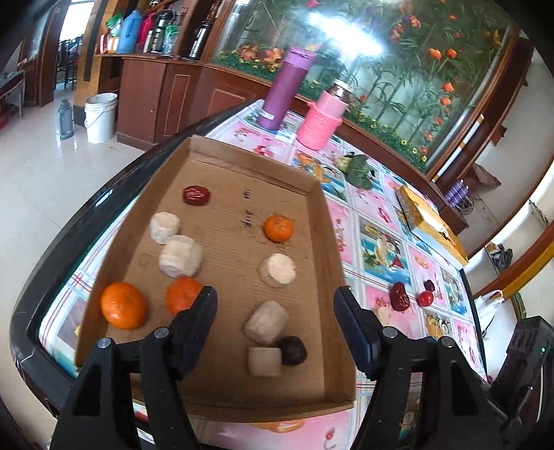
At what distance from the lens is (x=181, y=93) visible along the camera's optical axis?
43.16 inches

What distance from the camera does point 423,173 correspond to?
129.4cm

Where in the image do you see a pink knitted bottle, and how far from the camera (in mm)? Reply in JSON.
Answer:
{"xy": [322, 117], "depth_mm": 425}

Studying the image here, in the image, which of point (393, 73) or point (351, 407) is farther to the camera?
point (393, 73)

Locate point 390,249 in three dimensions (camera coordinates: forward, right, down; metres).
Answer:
(0.352, 0.211, 0.030)

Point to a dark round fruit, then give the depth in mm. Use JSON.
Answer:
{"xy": [294, 350], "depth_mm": 152}

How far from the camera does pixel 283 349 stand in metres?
0.153

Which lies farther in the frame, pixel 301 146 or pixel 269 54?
pixel 269 54

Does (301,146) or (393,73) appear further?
(393,73)

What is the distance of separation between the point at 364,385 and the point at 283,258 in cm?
16.6

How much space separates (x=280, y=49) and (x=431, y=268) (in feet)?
4.404

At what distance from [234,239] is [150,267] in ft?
0.306

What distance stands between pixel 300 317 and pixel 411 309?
0.212 metres

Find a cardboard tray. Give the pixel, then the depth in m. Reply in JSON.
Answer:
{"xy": [221, 398], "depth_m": 0.121}

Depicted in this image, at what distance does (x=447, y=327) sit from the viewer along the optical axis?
0.938 ft

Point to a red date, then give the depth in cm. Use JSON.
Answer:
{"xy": [195, 195], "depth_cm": 22.0}

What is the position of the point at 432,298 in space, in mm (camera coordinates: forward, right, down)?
(275, 263, 111)

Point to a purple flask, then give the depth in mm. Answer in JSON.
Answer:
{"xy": [284, 90], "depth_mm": 400}

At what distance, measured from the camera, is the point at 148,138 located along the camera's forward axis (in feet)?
4.089

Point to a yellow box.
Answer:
(429, 221)

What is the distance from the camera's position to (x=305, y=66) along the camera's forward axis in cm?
35.4

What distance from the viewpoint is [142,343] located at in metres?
0.061

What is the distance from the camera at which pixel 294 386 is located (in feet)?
0.485
